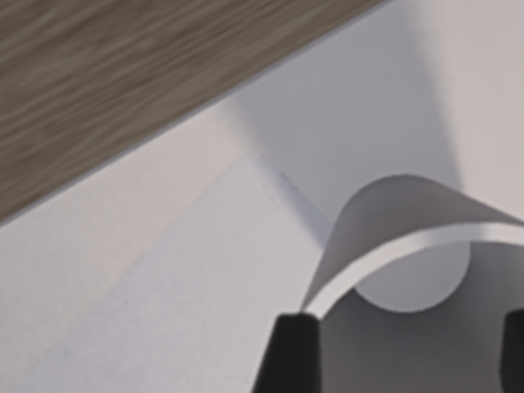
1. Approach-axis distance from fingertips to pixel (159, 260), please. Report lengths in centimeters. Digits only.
11.1
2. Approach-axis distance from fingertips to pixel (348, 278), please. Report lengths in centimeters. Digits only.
1.4
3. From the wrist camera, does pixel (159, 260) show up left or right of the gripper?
left
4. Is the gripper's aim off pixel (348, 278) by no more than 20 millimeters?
yes
